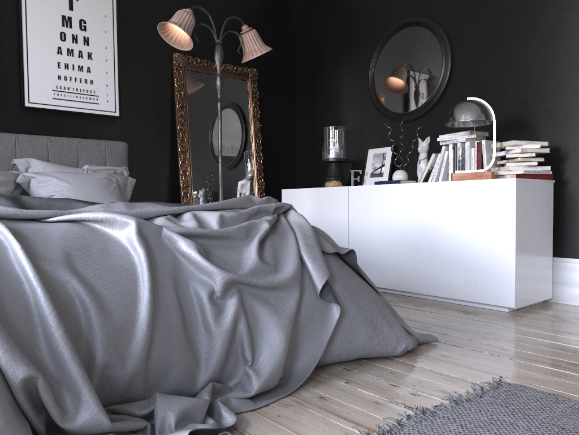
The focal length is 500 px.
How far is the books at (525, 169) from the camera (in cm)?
358.2
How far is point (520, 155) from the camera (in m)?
3.566
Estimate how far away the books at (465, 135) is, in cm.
396.1
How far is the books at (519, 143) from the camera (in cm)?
357.2
